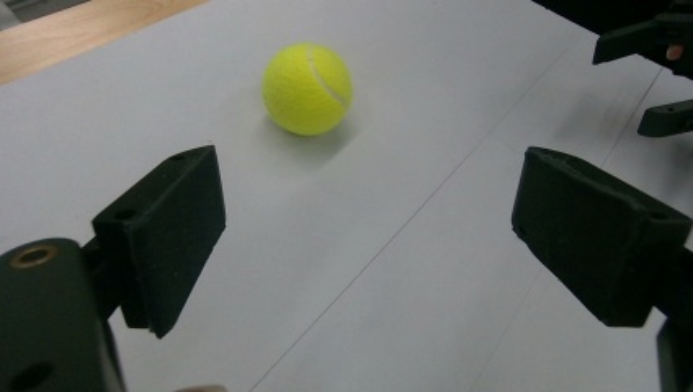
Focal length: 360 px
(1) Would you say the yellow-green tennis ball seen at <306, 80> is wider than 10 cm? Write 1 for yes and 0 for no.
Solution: 0
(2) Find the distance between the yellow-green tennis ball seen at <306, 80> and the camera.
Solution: 23.4 cm
